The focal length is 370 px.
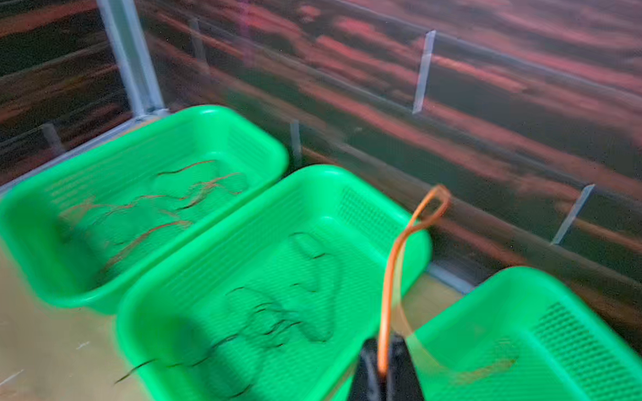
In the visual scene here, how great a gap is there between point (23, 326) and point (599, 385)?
0.780 meters

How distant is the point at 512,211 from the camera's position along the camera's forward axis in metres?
0.483

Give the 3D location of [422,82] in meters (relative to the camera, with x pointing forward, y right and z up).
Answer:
(0.449, 0.132, 0.143)

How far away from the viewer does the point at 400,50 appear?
0.442 m

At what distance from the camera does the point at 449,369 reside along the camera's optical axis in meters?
0.520

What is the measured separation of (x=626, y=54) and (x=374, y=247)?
0.446 m

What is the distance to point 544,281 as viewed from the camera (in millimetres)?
500

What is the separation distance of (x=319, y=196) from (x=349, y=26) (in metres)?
0.298

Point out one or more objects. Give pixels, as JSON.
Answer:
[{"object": "orange cable", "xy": [387, 277]}]

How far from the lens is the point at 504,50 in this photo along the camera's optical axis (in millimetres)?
362

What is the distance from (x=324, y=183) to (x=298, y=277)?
0.152m

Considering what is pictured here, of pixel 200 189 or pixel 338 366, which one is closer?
pixel 338 366

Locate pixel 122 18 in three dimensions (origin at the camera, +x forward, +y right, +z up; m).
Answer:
(0.813, -0.412, 0.364)

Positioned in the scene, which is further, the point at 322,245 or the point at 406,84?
the point at 322,245

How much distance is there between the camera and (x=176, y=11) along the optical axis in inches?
27.32

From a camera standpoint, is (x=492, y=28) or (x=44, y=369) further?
(x=44, y=369)

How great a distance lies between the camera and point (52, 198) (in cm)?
67.0

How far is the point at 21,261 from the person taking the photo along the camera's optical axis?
55.4 centimetres
